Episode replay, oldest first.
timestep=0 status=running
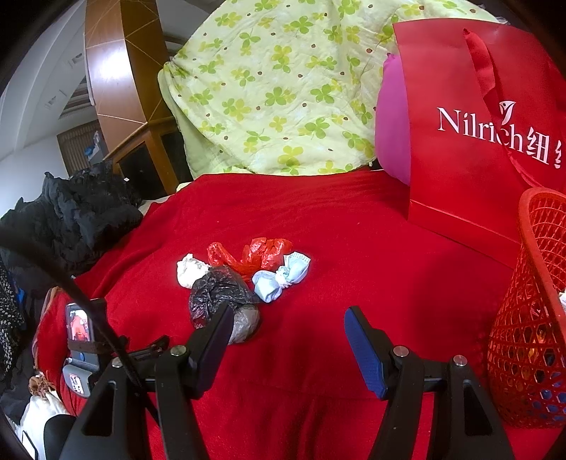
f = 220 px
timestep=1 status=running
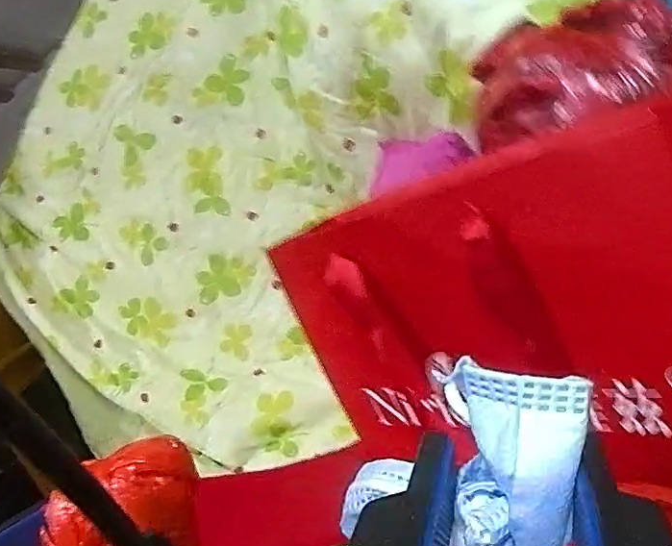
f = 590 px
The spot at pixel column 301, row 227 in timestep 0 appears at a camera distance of 410 mm.
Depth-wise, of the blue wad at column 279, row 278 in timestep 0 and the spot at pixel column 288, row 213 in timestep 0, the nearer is the blue wad at column 279, row 278 in timestep 0.
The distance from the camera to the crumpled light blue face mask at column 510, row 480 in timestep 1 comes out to 101 mm.
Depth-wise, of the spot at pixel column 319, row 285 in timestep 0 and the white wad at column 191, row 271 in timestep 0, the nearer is the spot at pixel column 319, row 285 in timestep 0.
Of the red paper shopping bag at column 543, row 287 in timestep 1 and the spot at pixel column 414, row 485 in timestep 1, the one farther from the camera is the red paper shopping bag at column 543, row 287 in timestep 1.
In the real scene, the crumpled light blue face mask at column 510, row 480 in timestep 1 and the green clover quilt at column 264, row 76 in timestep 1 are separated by 1139 mm, point to point.
